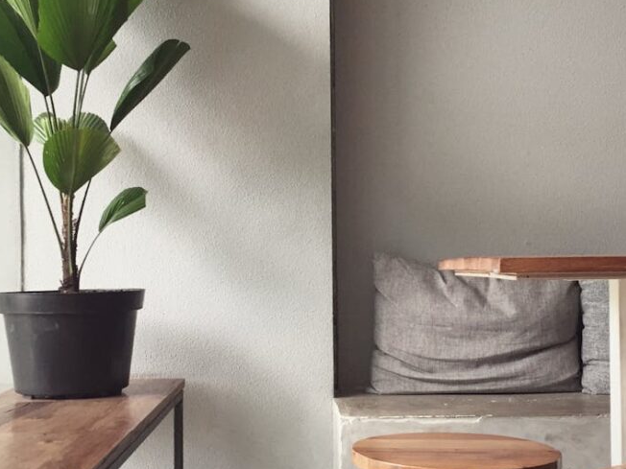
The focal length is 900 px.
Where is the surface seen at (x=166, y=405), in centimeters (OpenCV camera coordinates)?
(-34, 40, 211)

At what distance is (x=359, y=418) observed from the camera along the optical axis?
2281mm

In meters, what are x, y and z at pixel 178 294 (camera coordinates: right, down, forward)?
(-0.38, 0.17, 2.56)

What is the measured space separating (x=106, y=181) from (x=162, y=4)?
1.73 ft

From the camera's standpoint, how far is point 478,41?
2.93 m

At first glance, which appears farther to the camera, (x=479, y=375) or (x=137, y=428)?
(x=479, y=375)

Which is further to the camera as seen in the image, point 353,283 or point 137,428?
point 353,283

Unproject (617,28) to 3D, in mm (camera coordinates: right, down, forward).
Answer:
(1001, -678, 2930)

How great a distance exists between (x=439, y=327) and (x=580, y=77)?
0.98 m

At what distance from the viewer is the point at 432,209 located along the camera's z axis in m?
2.90

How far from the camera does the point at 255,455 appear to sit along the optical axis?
255 centimetres

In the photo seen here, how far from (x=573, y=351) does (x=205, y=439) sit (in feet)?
3.63

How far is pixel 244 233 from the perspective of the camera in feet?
8.41

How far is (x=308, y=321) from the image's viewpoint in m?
2.56

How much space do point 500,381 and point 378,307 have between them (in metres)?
0.42

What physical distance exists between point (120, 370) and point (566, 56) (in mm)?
1748

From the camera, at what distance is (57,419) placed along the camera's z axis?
1.82 m

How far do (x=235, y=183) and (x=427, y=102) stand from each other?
75 cm

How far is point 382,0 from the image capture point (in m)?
2.92

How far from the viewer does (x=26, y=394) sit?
2.17 m
